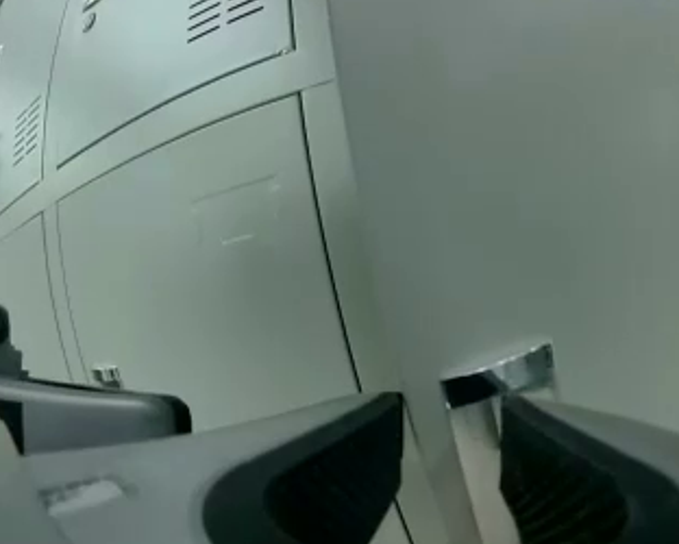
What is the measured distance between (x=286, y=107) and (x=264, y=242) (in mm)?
82

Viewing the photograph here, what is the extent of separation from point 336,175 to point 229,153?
0.07 m

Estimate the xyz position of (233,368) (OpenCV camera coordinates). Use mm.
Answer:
(-70, 62, 221)

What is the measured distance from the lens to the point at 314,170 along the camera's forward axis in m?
0.19

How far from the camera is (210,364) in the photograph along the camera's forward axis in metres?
0.23

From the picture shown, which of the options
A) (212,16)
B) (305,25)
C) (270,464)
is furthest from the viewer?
(212,16)

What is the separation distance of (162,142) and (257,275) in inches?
4.85

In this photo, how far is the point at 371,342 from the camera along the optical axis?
18.7cm

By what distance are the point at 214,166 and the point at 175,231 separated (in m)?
0.05

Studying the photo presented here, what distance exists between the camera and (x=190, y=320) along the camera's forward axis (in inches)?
9.05

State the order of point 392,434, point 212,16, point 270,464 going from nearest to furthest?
point 270,464 → point 392,434 → point 212,16

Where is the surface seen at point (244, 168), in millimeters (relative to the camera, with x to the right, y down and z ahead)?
(-60, -62, 204)

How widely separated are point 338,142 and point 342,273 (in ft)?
0.24

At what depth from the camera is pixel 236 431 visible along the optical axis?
84mm

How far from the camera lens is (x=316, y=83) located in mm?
184

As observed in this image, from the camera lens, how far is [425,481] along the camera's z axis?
0.615ft

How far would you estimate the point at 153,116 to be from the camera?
0.23 m

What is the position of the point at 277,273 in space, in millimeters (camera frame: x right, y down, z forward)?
(-37, 1, 202)

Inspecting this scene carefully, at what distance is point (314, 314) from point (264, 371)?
5.2cm

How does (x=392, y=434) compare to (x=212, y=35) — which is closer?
(x=392, y=434)

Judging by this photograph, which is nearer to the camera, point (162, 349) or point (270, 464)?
point (270, 464)

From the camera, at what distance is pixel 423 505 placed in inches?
7.45

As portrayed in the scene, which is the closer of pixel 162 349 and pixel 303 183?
pixel 303 183
